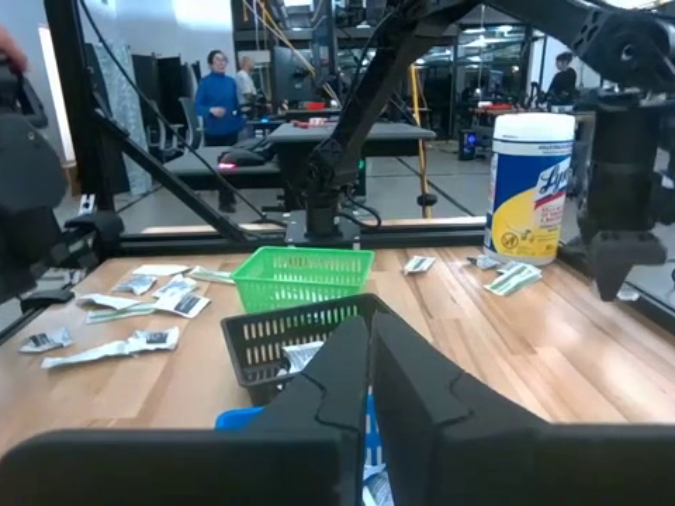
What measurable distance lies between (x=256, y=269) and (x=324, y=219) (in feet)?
0.667

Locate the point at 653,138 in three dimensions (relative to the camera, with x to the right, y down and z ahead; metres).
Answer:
(0.298, -0.108, 0.432)

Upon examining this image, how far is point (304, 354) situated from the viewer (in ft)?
1.386

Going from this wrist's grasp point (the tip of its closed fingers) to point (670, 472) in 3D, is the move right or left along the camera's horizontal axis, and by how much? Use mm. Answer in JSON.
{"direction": "right", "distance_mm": 17}

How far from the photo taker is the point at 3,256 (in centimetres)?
34.6

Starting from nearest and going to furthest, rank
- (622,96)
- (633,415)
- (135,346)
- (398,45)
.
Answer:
1. (633,415)
2. (622,96)
3. (135,346)
4. (398,45)

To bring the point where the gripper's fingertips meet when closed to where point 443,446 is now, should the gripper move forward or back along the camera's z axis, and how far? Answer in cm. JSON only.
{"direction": "back", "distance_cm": 5.2}

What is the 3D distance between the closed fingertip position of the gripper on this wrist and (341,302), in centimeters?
35.4

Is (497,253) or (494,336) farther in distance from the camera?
(497,253)

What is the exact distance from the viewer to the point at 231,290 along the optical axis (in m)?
0.623

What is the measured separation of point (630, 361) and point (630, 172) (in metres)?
0.184

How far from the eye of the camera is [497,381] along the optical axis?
414 millimetres

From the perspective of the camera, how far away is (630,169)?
0.445 meters

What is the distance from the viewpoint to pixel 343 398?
0.213 ft

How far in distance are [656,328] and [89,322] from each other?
64.5cm

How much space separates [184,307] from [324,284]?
19.3 centimetres

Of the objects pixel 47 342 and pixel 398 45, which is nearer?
pixel 47 342

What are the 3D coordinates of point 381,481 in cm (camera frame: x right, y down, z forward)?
(2.8, 14.7, 29.2)

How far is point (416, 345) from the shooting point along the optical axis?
0.281 feet

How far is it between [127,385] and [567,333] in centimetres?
44.9

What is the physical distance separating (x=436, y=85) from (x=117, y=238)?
376.1 cm

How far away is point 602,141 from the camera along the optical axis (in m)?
0.452

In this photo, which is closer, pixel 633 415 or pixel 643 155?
pixel 633 415

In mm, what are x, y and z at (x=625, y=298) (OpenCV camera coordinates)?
(347, 55, 552)

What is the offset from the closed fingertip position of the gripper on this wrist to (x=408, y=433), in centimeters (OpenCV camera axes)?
(0.3, 1.0, -3.7)

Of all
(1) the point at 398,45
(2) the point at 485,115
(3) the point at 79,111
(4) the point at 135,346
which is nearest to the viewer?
(4) the point at 135,346

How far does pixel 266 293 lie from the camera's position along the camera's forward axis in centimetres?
51.5
